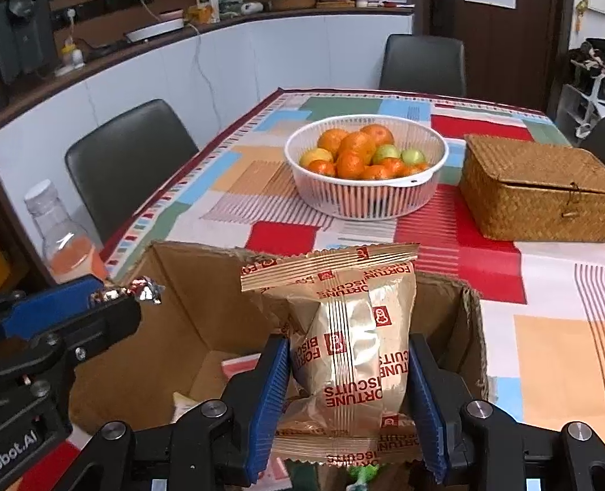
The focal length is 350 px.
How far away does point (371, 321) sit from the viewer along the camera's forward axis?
0.339ft

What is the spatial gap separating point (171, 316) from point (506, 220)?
0.412 metres

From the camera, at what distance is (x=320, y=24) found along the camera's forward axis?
5.259ft

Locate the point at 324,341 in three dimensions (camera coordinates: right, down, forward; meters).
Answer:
(0.006, 0.028, 0.101)

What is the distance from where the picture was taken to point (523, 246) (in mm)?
415

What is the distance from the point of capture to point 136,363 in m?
0.236

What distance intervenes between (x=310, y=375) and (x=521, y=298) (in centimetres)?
35.9

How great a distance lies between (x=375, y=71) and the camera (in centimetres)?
169.3

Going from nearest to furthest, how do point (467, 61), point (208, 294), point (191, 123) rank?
point (208, 294) < point (191, 123) < point (467, 61)

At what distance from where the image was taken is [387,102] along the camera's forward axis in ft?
2.997

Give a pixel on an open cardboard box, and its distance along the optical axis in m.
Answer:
[171,312], 0.281 m

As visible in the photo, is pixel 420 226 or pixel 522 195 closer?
pixel 522 195

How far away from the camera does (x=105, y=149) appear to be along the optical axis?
2.454 ft

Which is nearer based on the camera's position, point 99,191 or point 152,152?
point 99,191

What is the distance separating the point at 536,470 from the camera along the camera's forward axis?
5.5 centimetres

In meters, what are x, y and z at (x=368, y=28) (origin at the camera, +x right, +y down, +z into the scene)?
(0.311, -1.141, 1.549)

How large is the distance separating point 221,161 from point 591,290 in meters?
0.686

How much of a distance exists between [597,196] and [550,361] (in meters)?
0.254
